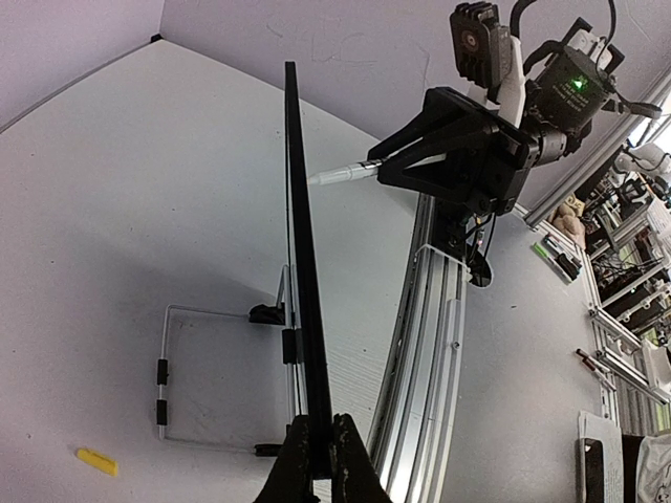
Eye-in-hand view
The small yellow marker cap: how do the jaws need to move on all three axes to get there? I need it in centimetres.
left 22.7, down 20.2 and forward 7.4
